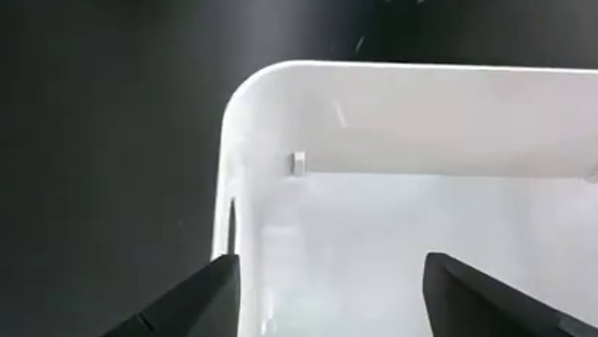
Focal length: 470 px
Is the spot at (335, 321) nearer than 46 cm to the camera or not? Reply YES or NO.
YES
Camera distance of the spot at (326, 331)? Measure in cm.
~20.2 cm
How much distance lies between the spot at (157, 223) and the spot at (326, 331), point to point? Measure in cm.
~9.3 cm
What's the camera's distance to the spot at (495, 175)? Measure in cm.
~23.1 cm
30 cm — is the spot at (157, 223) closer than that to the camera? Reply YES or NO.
YES
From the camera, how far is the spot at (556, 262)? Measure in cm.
~21.6 cm
